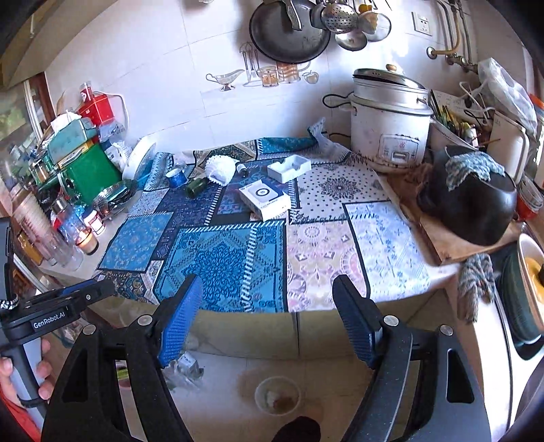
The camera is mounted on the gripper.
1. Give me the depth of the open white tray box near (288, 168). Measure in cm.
around 57.4cm
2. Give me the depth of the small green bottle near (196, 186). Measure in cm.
around 55.4cm
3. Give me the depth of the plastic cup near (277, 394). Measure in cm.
around 63.5cm
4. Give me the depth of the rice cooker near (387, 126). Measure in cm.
around 40.2cm
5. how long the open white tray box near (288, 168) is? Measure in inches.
around 4.9in
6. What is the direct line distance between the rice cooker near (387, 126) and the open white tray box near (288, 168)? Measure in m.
around 0.297m
